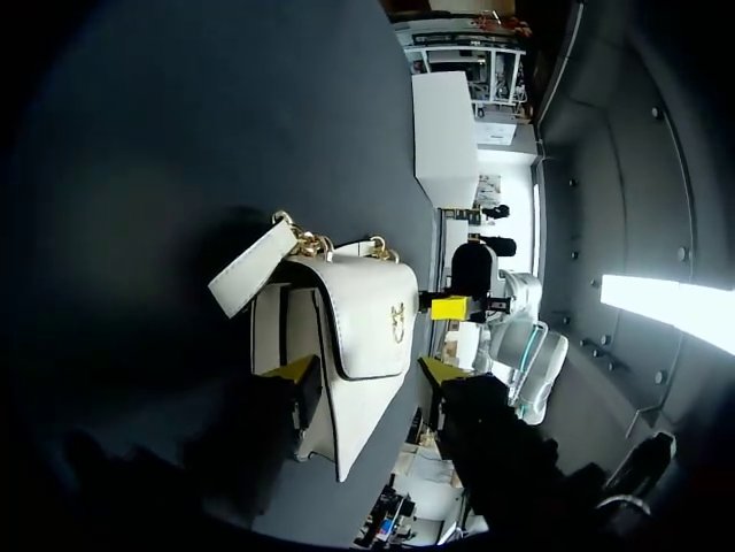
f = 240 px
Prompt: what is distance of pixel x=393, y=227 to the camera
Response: 15.5 in.

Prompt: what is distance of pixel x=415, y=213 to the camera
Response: 22.2 in.

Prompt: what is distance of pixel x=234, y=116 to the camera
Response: 4.0 in.

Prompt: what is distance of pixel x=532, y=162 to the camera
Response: 155.4 in.

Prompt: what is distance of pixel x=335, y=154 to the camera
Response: 8.2 in.

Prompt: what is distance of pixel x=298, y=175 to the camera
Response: 6.4 in.

